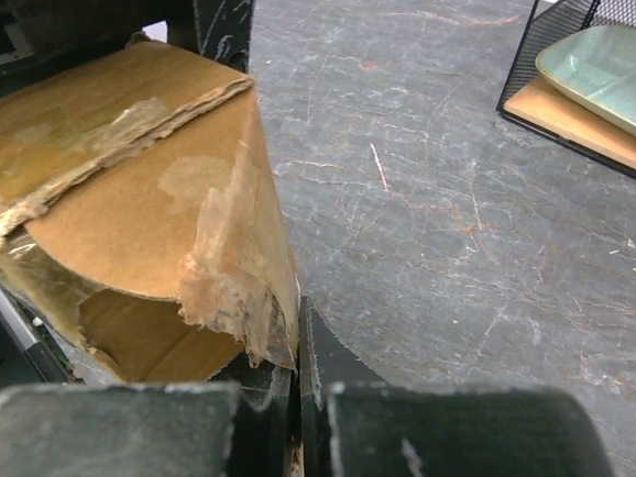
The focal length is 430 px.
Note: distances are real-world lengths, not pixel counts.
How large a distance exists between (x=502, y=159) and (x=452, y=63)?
169 millimetres

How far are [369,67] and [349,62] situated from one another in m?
0.03

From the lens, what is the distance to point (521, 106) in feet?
1.45

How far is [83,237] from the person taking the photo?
0.264 feet

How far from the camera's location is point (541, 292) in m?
0.33

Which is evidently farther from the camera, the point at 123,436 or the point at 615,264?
the point at 615,264

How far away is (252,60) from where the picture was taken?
0.55 metres

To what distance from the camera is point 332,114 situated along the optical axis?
47.3 centimetres

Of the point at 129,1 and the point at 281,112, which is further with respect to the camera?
the point at 281,112

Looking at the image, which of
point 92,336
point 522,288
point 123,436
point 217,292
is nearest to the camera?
point 123,436

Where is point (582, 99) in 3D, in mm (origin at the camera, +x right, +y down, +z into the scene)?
(247, -130, 407)

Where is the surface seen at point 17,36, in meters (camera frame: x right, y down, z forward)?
(-0.086, -0.057, 0.119)

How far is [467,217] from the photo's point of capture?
378 mm

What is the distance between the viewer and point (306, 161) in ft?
1.42

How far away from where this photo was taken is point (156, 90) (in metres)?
0.11

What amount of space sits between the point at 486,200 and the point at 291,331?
1.078 feet

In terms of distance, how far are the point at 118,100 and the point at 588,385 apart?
0.32 metres

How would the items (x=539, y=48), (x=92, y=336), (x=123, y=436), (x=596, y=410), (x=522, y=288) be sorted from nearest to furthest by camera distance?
(x=123, y=436) < (x=92, y=336) < (x=596, y=410) < (x=522, y=288) < (x=539, y=48)

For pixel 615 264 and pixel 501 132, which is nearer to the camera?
pixel 615 264

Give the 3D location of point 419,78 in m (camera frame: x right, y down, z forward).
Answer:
(0.117, -0.185, 0.503)

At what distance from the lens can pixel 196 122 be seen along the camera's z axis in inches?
3.96

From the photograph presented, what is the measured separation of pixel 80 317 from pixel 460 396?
96mm

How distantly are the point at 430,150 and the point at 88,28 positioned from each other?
0.36 meters
